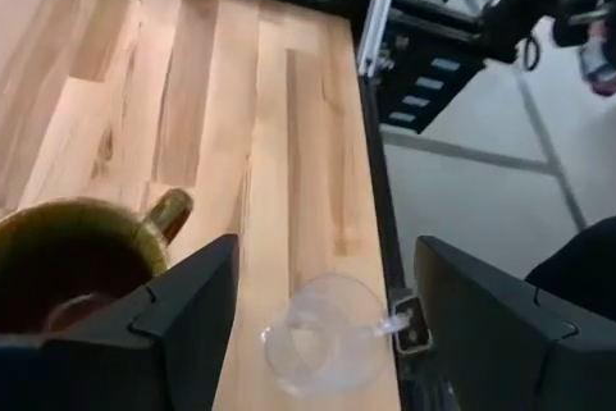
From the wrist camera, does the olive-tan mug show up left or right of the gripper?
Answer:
left
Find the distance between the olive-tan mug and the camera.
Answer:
roughly 254 millimetres
